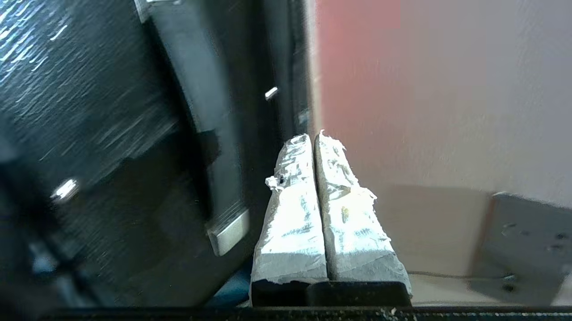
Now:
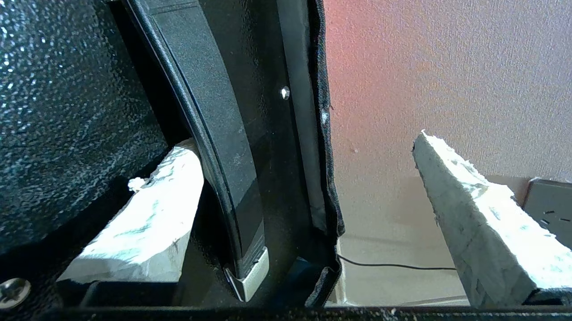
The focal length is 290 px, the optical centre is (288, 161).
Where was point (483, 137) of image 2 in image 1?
[454, 152]
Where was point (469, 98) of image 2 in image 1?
[442, 117]
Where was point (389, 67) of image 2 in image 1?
[375, 85]
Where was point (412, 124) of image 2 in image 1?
[395, 137]
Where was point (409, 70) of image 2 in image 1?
[392, 89]
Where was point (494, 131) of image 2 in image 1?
[463, 147]
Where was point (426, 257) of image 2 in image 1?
[406, 265]
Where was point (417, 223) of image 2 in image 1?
[399, 231]
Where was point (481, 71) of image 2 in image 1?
[451, 93]
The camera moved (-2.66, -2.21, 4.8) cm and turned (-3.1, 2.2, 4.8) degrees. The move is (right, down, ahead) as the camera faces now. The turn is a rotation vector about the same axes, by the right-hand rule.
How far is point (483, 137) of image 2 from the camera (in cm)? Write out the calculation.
In image 1: (454, 152)
Lens distortion: small
With the camera's turn undone = (454, 152) rotated by (3.1, -2.2, -4.8) degrees = (438, 123)
Disparity in x = 438 - 483 = -45 px
Pixels from centre = 438 - 288 = 150 px
Depth = (focal length × move right - pixels from centre × move ahead) / disparity = (290 × (-2.66) - 150 × 4.8) / (-45) = (-771.4 - 720) / (-45) = -1491.4 / (-45) = 33.1 cm
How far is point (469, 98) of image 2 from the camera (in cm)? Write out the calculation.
In image 1: (442, 117)
Lens distortion: small
With the camera's turn undone = (442, 117) rotated by (3.1, -2.2, -4.8) degrees = (425, 90)
Disparity in x = 425 - 469 = -44 px
Pixels from centre = 425 - 288 = 137 px
Depth = (focal length × move right - pixels from centre × move ahead) / disparity = (290 × (-2.66) - 137 × 4.8) / (-44) = (-771.4 - 657.6) / (-44) = -1429 / (-44) = 32.5 cm
